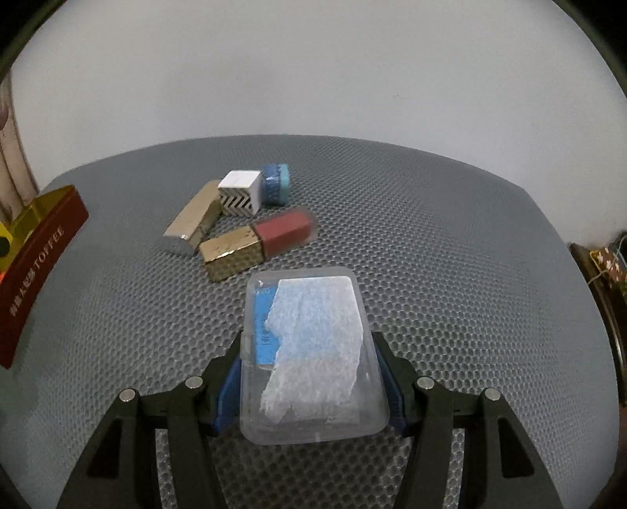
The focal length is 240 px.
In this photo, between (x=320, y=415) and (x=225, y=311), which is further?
(x=225, y=311)

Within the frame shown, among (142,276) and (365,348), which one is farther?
(142,276)

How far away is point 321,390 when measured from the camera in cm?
8.7

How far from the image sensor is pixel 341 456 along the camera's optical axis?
9.5 cm

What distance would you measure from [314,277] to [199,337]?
0.09 meters

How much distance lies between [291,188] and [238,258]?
116 mm

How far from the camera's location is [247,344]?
0.10m

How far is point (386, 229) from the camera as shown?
20.9 cm

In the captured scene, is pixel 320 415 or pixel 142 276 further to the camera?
pixel 142 276

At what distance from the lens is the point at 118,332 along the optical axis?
132 mm

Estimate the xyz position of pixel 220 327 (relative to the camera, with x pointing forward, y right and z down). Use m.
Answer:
(0.143, -0.058, 0.042)

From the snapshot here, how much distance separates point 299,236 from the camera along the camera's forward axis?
0.610 ft

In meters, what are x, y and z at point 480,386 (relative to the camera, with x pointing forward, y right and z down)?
(0.114, 0.112, 0.082)

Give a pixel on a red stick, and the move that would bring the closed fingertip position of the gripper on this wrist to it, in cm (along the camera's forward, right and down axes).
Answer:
(259, 245), offset (4.2, -3.8, -4.9)

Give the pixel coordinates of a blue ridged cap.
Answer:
[276, 184]

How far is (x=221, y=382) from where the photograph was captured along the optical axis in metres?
0.08

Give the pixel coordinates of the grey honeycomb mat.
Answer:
(451,255)

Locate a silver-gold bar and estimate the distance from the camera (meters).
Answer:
(192,221), 0.185 meters

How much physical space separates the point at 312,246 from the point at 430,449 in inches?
6.41

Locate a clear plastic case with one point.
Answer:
(310, 364)

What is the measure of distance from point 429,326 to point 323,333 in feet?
0.29

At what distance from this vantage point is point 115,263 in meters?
0.17
